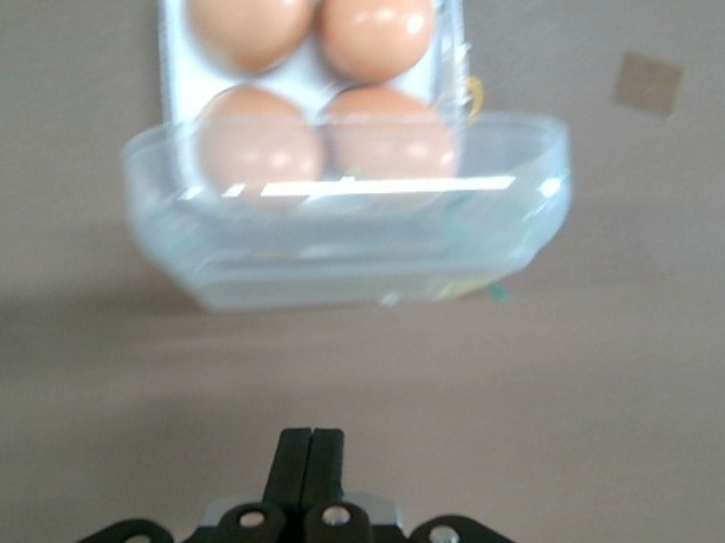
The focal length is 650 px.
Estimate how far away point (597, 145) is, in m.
0.280
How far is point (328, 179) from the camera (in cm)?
21.9
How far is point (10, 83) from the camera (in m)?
0.243
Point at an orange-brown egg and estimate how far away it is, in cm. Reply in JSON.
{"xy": [256, 142], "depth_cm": 21.8}
